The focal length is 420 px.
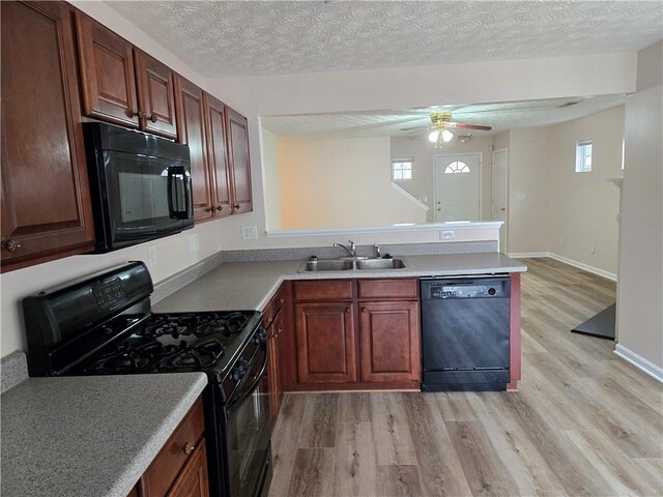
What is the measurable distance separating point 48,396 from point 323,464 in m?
1.49

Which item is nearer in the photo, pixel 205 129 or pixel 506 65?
pixel 205 129

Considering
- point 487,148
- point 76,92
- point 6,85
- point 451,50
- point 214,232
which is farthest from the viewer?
point 487,148

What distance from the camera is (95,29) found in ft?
4.56

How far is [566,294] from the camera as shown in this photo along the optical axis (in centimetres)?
525

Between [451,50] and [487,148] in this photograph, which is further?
[487,148]

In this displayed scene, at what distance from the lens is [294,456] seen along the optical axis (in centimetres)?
235

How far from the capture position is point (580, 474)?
2102mm

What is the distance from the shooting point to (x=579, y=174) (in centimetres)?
664

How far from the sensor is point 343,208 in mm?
6656

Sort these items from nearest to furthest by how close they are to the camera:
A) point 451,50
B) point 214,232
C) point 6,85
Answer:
point 6,85, point 451,50, point 214,232

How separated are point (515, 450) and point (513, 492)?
0.34m

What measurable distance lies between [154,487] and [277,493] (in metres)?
1.18

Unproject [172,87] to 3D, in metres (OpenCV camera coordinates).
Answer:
(-0.75, -0.76, 1.98)

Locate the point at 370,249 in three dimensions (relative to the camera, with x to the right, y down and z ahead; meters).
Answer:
(0.32, 0.00, 3.47)

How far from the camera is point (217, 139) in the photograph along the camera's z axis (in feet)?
8.50

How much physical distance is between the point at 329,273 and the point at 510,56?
2035 millimetres

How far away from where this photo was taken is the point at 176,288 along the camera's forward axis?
2.54 metres

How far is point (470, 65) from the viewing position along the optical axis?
318 cm

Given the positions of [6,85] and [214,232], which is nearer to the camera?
[6,85]

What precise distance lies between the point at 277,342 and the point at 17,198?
1.84 meters

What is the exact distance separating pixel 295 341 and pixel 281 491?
1037 millimetres

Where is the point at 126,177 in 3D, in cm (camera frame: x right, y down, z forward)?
(-71, -25, 146)
